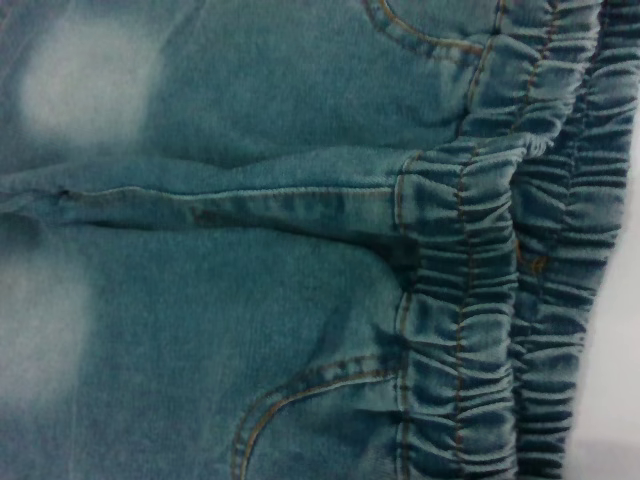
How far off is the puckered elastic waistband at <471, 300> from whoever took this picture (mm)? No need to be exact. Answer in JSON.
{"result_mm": 209}
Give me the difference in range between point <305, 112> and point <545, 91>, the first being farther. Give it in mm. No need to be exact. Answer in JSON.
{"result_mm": 70}
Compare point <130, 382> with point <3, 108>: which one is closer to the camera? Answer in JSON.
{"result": "point <130, 382>"}
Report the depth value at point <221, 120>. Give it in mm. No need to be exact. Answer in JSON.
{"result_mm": 324}
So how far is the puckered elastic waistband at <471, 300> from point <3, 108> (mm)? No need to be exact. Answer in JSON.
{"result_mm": 404}
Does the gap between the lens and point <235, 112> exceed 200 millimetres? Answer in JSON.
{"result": true}
